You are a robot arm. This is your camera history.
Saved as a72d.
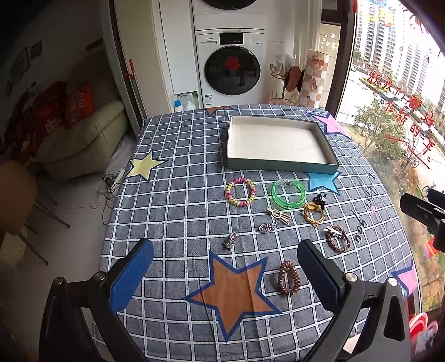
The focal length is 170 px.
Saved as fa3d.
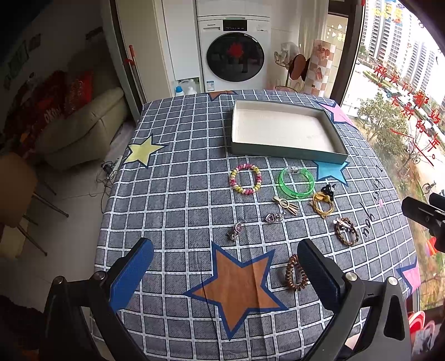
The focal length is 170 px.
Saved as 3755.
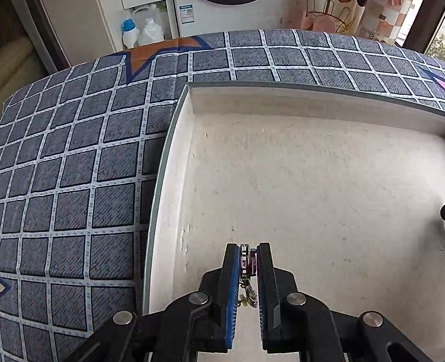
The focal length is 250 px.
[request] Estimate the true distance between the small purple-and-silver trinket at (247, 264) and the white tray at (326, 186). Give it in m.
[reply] 0.087 meters
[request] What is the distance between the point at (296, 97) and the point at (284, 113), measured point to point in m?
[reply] 0.020 meters
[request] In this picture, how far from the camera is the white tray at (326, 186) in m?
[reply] 0.166 meters
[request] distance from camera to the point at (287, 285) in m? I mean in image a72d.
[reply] 0.248 meters
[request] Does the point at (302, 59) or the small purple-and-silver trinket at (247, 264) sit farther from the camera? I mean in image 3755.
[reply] the point at (302, 59)
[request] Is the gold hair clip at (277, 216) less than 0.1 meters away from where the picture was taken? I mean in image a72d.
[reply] no
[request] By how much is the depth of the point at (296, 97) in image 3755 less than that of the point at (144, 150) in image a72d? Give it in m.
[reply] 0.301 meters
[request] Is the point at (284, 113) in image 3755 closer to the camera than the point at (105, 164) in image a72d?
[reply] yes
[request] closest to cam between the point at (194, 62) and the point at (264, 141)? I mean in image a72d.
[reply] the point at (264, 141)
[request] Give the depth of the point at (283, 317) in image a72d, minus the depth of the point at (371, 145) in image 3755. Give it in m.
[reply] 0.035 meters
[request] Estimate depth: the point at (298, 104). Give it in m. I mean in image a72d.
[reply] 1.180 meters
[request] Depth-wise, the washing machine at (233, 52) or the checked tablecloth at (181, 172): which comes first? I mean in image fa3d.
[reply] the checked tablecloth
